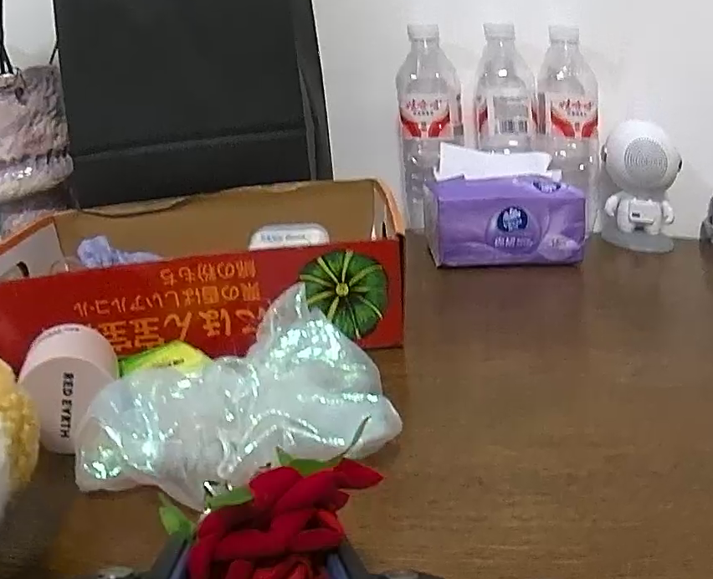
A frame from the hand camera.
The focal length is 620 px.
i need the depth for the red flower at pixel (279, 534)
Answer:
11.5 cm
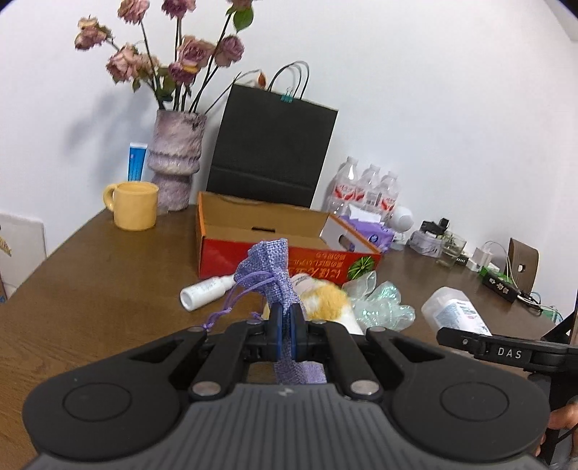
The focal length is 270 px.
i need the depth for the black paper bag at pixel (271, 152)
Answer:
59.6 cm
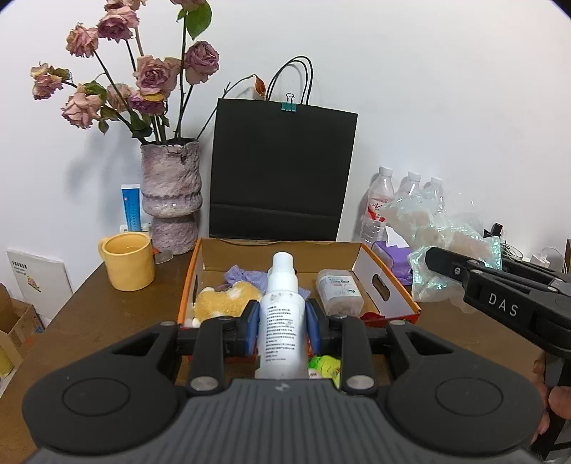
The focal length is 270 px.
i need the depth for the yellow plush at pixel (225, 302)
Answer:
36.1 cm
